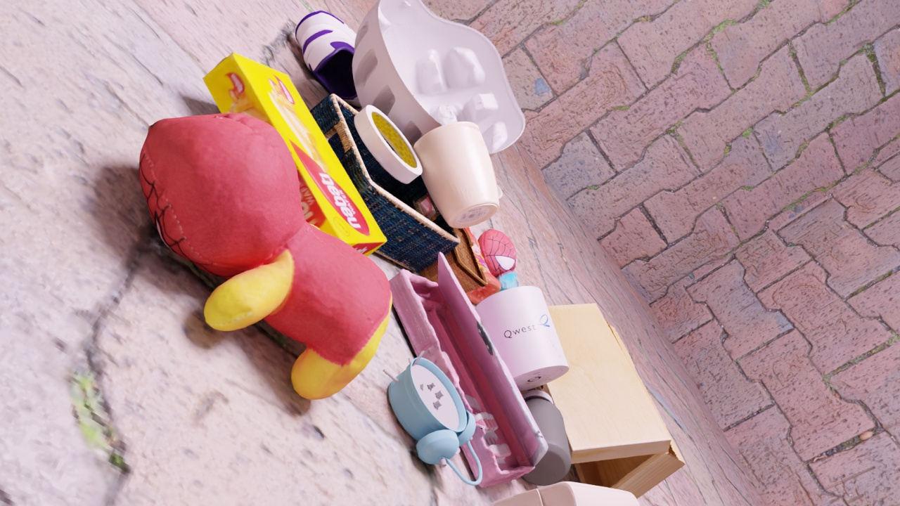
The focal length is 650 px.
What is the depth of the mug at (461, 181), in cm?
76.9
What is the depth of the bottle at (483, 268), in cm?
92.5
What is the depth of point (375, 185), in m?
0.702
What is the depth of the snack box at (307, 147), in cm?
58.8
